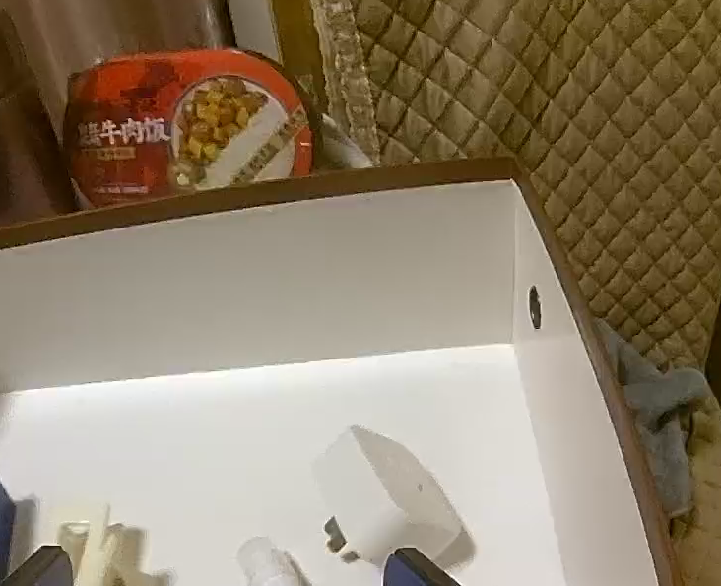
<question>Given the box at [211, 265] and point [5, 138], return the one closer to the camera.</question>
<answer>Should be the box at [211, 265].</answer>
<question>Is point [68, 323] out past 40 inches from the camera? (Y/N)</question>
<answer>N.</answer>
<question>Find the distance between the box at [211, 265] and point [477, 350].</question>
<answer>Straight line: 6.0 inches.</answer>
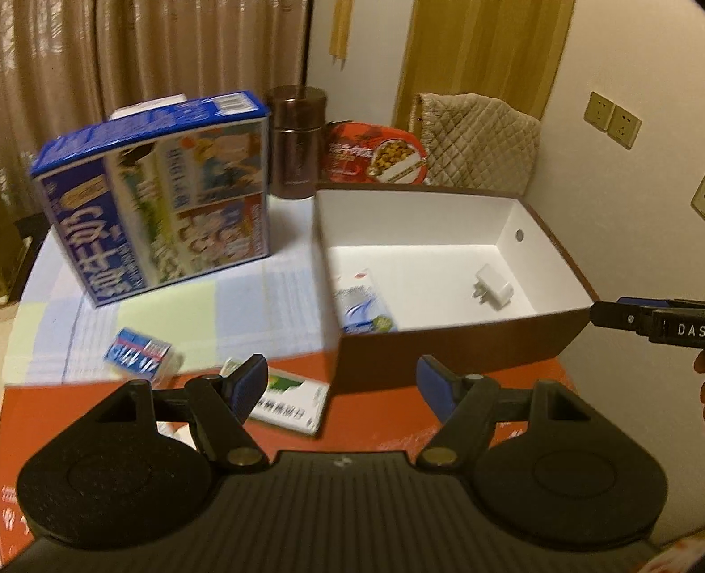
<question>Given point [456, 459] and the small blue-and-white carton at [365, 309], return the one closer to the camera.</question>
<answer>Should be point [456, 459].</answer>
<question>Is the red round food pack at [374, 151] out past 13 inches from the camera? (Y/N)</question>
<answer>Y.</answer>
<question>Find the distance between the large blue carton at [160, 197] and the brown canister at [298, 142].</question>
<answer>Straight line: 10.8 inches.</answer>
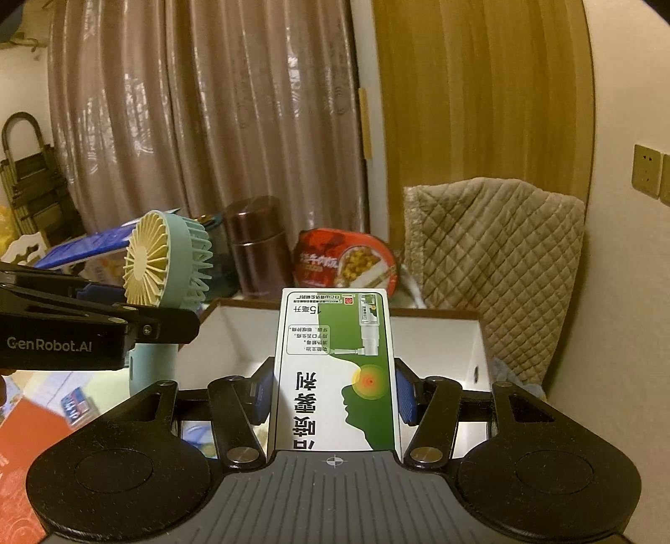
<question>Given the green-and-white carton at [335, 368] and the open white box at [469, 335], return the one closer to the camera.</question>
<answer>Should be the green-and-white carton.</answer>
<question>Is point [422, 183] out past 40 inches from the camera? (Y/N)</question>
<answer>N.</answer>
<question>Find the distance between point [179, 69] and the open white box at [469, 335].</question>
<answer>Straight line: 61.1 inches.</answer>
